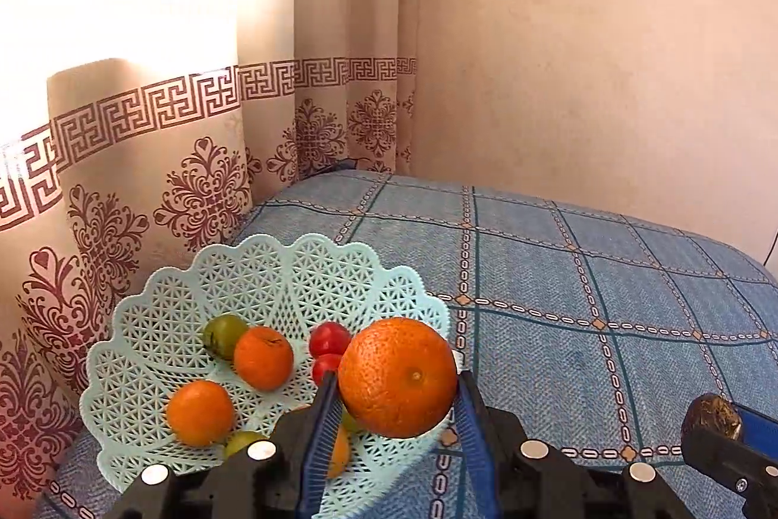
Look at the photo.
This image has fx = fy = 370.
- For a two-finger grasp, how wide is the orange at (397,377) (m)?
- Close to 0.037 meters.
- Next: the orange at (397,377) or the blue checked bedspread at (592,322), which is closer to the camera?
- Should be the orange.
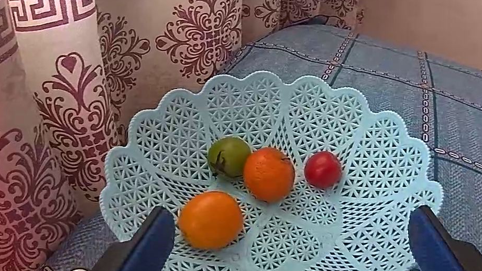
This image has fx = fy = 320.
- Next: the red tomato at (322,169) or the smooth orange fruit at (212,216), which is closer to the camera?
- Should be the smooth orange fruit.
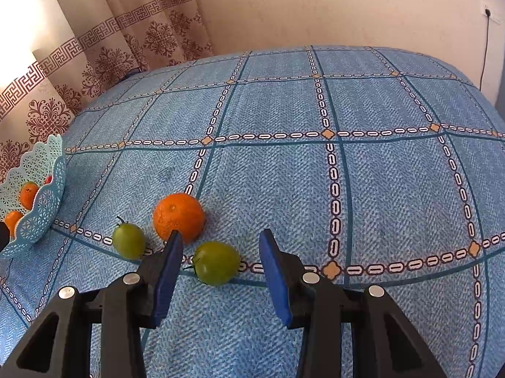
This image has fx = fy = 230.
- Next: the green fruit at (127,236) or the pale blue lattice basket at (46,160), which is closer to the camera?
- Should be the green fruit.
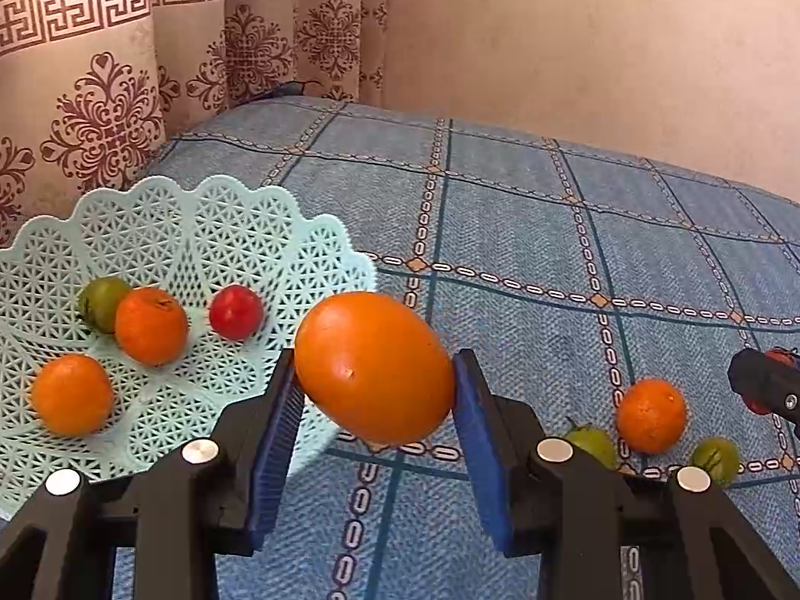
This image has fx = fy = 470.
- Next: the mint lattice basket at (189,242) or the large orange at (151,322), which is closer to the camera?
- Should be the large orange.
